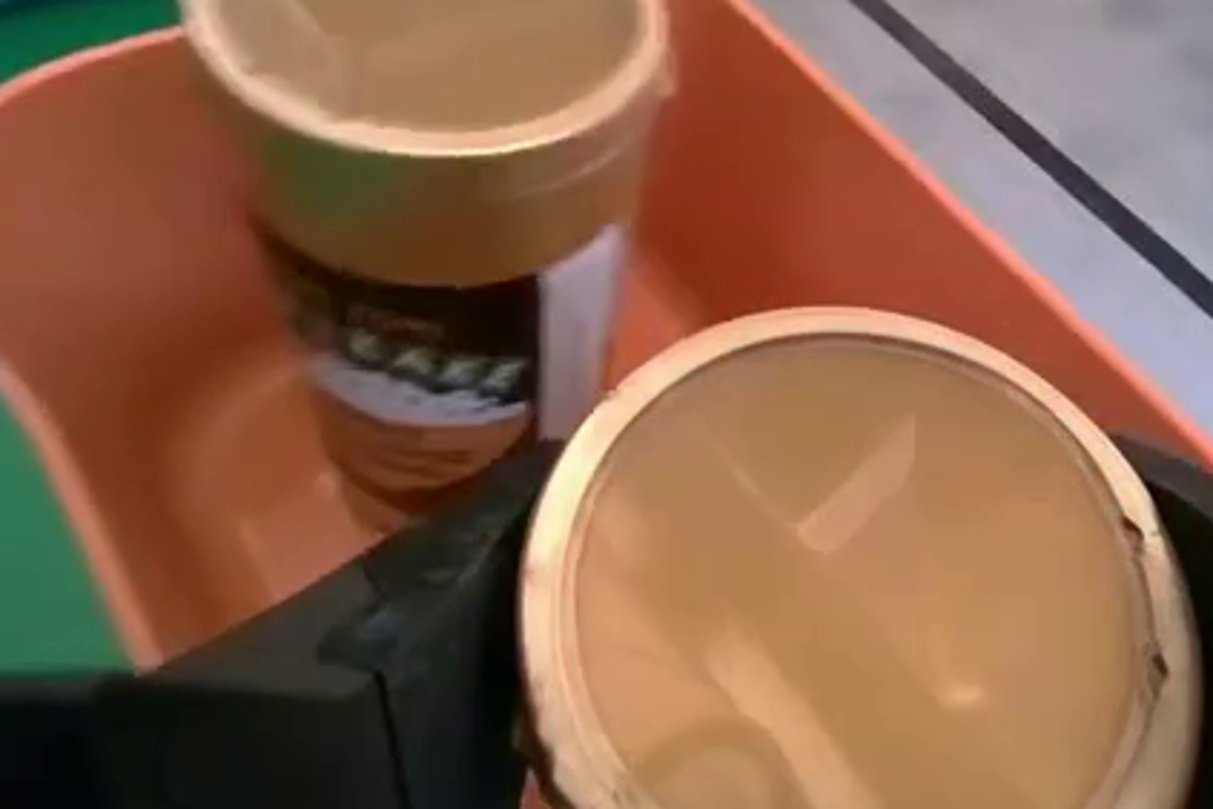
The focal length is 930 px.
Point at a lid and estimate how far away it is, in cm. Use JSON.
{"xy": [855, 621], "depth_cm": 8.2}
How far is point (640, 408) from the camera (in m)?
0.089
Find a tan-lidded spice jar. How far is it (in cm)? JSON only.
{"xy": [428, 18], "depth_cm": 12.1}
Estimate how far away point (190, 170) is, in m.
0.174
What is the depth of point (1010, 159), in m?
1.600
